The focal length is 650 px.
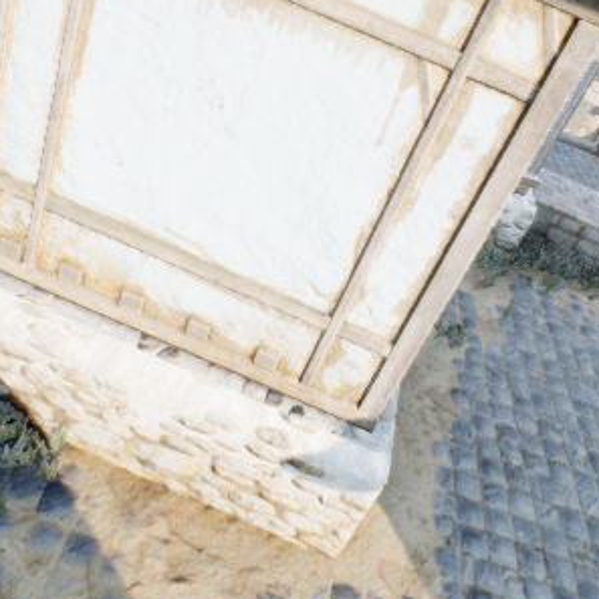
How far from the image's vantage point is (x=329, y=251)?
381cm

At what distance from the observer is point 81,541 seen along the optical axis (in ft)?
14.6

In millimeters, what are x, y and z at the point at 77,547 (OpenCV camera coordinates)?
(-1355, 1465, 4404)

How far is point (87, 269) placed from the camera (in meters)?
4.29

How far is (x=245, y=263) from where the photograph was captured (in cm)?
399

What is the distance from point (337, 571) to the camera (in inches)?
192

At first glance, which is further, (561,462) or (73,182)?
(561,462)

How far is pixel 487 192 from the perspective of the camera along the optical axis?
3337mm

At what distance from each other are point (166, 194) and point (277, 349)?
1246 mm

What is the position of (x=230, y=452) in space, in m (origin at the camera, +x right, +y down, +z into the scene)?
(-0.44, 0.96, 4.55)

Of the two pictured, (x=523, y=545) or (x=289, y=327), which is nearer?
(x=289, y=327)

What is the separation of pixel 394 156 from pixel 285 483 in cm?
237

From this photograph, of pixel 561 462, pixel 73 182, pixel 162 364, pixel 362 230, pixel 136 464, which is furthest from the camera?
pixel 561 462

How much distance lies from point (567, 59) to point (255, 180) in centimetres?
177

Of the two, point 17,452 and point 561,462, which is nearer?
point 17,452

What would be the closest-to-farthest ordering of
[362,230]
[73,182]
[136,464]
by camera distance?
[362,230] → [73,182] → [136,464]

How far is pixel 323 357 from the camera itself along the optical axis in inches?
167

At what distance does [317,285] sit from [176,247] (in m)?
0.91

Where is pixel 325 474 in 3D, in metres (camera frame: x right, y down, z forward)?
(0.18, 1.08, 4.47)

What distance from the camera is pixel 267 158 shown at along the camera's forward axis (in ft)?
11.6

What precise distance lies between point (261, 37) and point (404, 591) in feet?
12.8

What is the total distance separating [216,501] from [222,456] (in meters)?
0.44

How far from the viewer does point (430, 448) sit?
6.01 m
